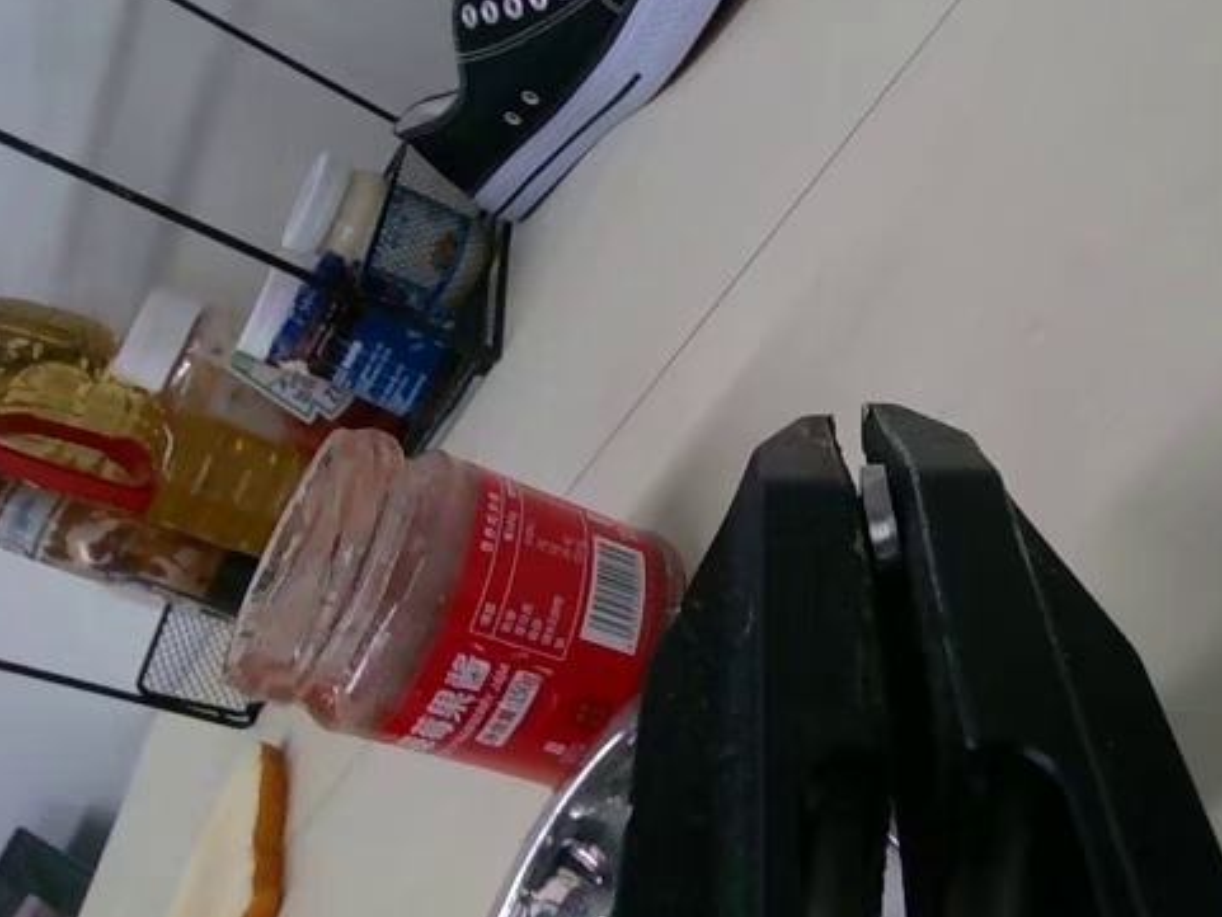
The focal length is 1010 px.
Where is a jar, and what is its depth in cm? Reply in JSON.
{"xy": [450, 613], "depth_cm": 18.4}
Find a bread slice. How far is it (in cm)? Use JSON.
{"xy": [232, 895], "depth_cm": 40.3}
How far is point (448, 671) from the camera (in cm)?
18.4
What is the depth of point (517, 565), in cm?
19.1
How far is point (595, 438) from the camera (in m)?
0.321
